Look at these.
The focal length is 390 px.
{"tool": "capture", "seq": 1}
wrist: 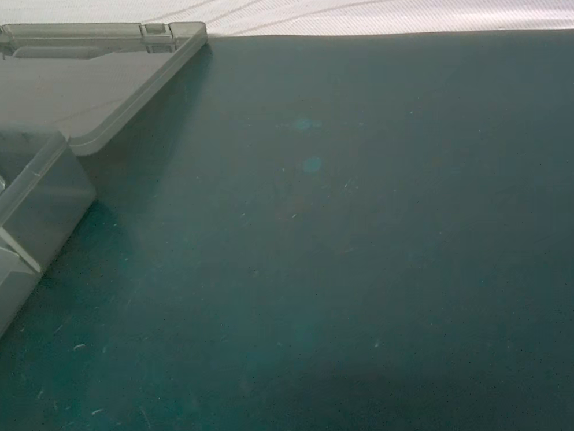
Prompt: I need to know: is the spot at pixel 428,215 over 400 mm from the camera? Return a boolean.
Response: False

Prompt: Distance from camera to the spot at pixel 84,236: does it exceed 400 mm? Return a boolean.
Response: False

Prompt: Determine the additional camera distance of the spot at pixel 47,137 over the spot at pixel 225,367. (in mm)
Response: 69 mm.

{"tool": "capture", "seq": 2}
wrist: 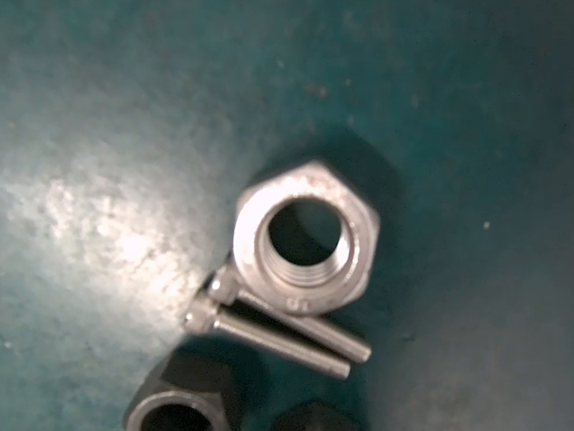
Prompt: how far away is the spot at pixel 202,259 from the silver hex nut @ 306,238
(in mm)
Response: 22 mm.

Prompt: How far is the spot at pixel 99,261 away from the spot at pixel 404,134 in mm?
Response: 65 mm.

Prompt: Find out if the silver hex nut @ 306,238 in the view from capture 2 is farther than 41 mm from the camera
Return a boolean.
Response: True

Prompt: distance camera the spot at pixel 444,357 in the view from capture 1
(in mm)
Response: 176 mm.

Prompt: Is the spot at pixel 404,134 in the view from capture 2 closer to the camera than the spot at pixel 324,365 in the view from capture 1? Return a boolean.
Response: True

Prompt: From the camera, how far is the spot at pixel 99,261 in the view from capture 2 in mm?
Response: 81 mm.

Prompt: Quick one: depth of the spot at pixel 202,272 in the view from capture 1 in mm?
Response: 226 mm.

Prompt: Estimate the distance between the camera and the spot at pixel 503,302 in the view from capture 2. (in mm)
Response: 79 mm.

